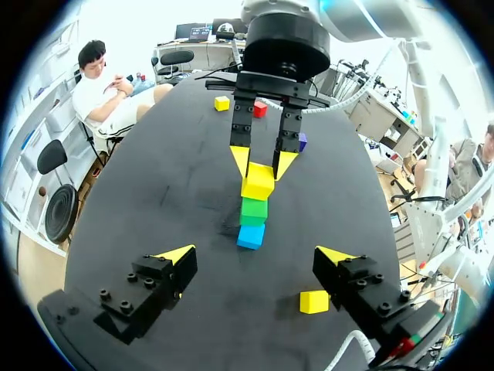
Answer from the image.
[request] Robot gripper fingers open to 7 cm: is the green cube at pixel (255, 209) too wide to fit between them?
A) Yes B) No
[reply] B
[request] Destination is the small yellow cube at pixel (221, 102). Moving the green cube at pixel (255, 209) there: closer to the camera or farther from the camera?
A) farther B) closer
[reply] A
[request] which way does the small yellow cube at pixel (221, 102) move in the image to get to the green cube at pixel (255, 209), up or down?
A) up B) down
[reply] B
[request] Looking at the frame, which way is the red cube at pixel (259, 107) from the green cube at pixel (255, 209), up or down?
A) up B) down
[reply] A
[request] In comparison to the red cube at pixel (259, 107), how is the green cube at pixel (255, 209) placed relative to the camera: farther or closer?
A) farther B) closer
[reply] B
